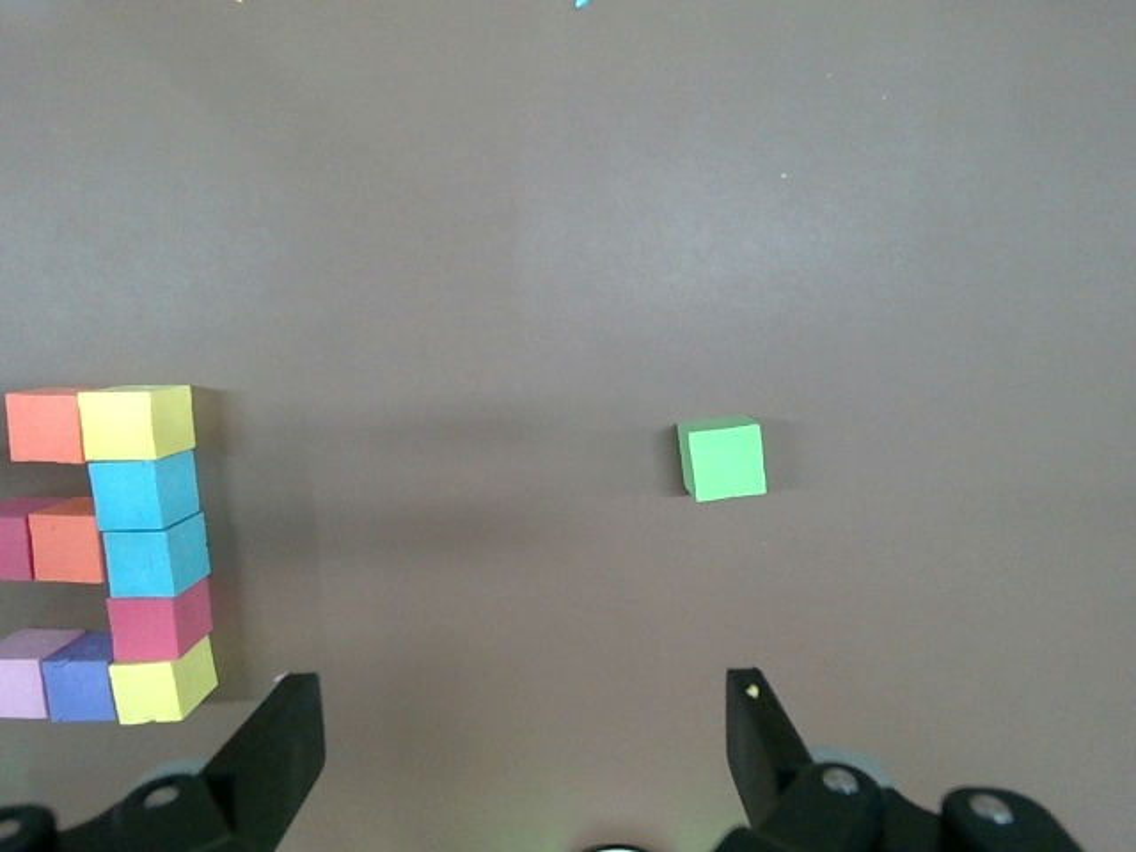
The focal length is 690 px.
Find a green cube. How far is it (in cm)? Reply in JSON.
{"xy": [723, 457], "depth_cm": 56.5}
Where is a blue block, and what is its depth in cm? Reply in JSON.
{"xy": [139, 496], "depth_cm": 58.4}
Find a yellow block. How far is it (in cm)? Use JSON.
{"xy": [132, 421], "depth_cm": 57.2}
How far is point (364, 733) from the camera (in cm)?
68.4
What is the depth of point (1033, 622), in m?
0.639
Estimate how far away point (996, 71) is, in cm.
56.1
